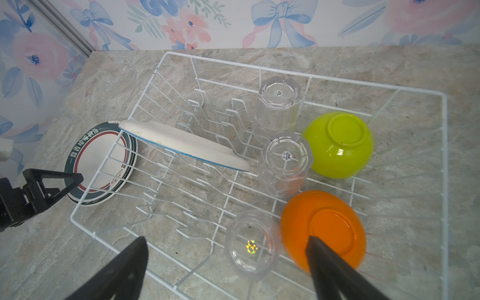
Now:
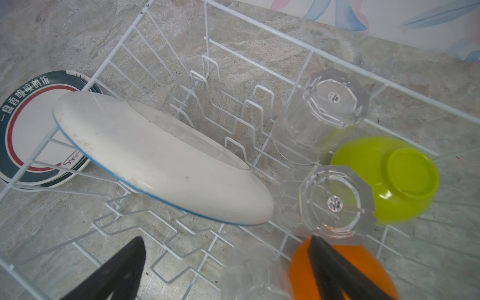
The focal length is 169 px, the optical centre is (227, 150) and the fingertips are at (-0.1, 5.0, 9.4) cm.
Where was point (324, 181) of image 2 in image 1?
[278, 144]
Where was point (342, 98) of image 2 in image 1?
[284, 92]
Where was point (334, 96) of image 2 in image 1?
[278, 92]
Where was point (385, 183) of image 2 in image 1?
[329, 141]
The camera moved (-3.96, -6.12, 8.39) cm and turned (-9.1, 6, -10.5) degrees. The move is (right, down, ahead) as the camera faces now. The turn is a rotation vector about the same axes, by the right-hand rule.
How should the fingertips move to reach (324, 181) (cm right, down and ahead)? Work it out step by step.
Same point in image 1: (278, 144)
Lens distortion: small
Corrected for the turn = (278, 144) rotated by (9.1, -6, 10.5) degrees = (263, 125)
Disparity in x = 263 - 324 = -61 px
Pixels from centre = 263 - 227 = 36 px
Depth = (focal length * move right - pixels from centre * move ahead) / disparity = (169 * (-3.96) - 36 * 8.39) / (-61) = (-669.24 - 302.04) / (-61) = -971.28 / (-61) = 15.9 cm
Right of the camera ~ 9.3 cm
Down from the camera ~ 2.7 cm
Offset = (right, down, depth) - fingertips = (9.3, 2.7, 15.9) - (-0.1, 5.0, 9.4) = (9.4, -2.3, 6.5) cm
If I closed now, would that point be between the fingertips? no
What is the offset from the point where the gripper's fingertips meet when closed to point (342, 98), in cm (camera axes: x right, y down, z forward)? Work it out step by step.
Same point in image 1: (284, 92)
Lens distortion: small
Corrected for the turn = (284, 92) rotated by (9.1, -6, 10.5) degrees = (280, 73)
Disparity in x = 280 - 342 = -62 px
Pixels from centre = 280 - 227 = 53 px
Depth = (focal length * move right - pixels from centre * move ahead) / disparity = (169 * (-3.96) - 53 * 8.39) / (-62) = (-669.24 - 444.67) / (-62) = -1113.91 / (-62) = 18.0 cm
Right of the camera ~ 12.4 cm
Down from the camera ~ -5.2 cm
Offset = (right, down, depth) - fingertips = (12.4, -5.2, 18.0) - (-0.1, 5.0, 9.4) = (12.5, -10.2, 8.6) cm
If I closed now, would that point be between the fingertips? no
